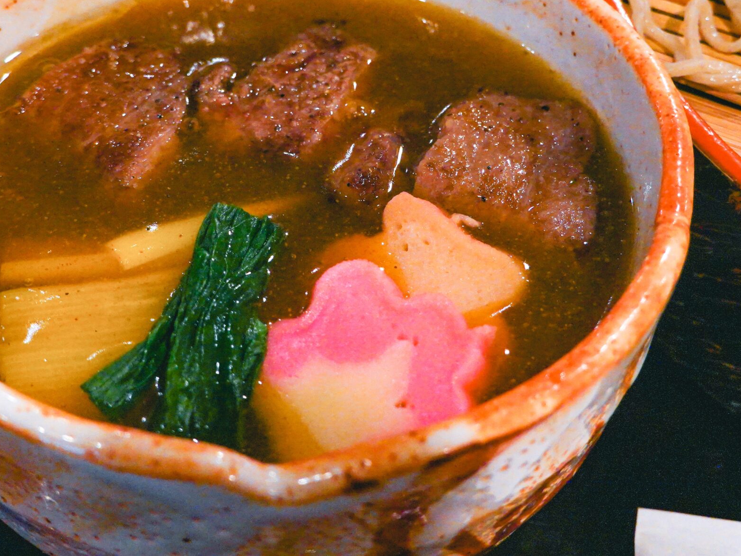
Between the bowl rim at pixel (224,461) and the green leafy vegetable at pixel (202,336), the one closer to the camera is the bowl rim.
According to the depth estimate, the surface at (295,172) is 0.25 metres from the camera.
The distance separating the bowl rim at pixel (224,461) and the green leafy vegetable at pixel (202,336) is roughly 0.04 metres.
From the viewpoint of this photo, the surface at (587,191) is 0.24 metres away.
